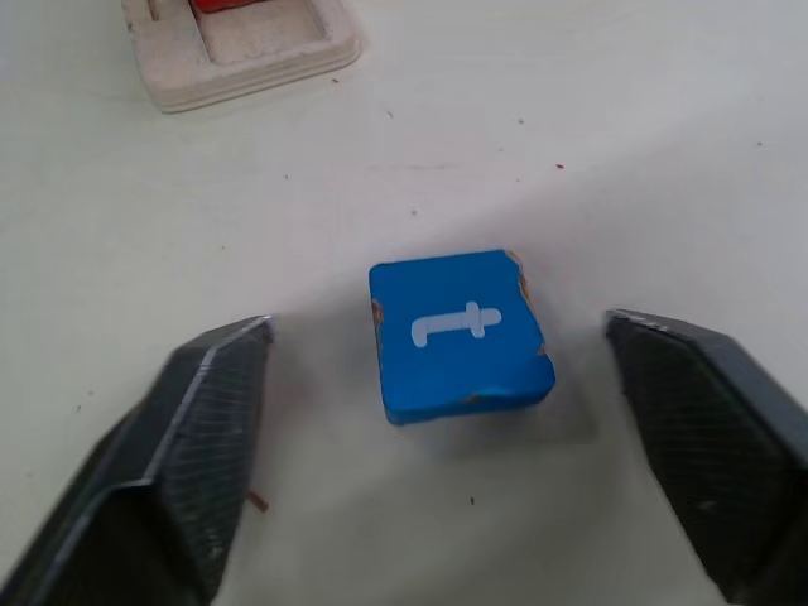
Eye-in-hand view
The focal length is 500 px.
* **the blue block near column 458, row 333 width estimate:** 3.0 cm
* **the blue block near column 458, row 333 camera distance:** 9.2 cm
